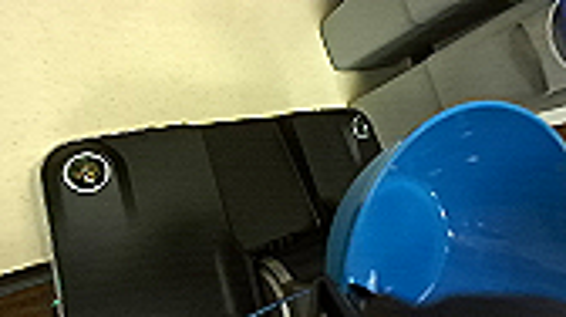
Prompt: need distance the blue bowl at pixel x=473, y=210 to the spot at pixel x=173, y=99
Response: 74 cm

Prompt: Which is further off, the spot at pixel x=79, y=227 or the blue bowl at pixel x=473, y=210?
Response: the spot at pixel x=79, y=227

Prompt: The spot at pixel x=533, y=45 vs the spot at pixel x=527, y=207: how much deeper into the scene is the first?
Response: 48 cm

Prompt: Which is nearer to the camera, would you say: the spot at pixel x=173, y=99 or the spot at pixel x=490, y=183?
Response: the spot at pixel x=490, y=183

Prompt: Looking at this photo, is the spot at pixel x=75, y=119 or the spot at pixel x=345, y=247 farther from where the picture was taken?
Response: the spot at pixel x=75, y=119

